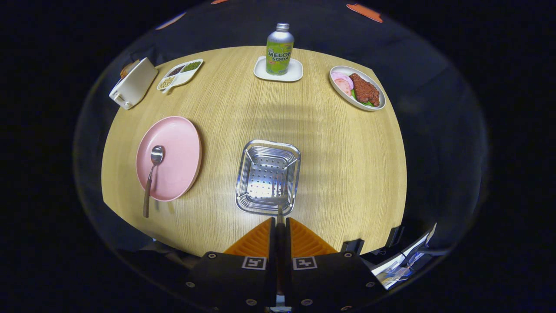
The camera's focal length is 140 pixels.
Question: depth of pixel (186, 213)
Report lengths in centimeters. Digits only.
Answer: 24.8

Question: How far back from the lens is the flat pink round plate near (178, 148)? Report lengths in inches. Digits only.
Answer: 10.5

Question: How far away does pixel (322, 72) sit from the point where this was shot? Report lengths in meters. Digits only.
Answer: 0.357

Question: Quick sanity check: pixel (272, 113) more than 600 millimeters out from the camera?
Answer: no

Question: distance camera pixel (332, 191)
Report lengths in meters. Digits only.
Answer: 0.285

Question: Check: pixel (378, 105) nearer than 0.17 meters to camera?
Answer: no

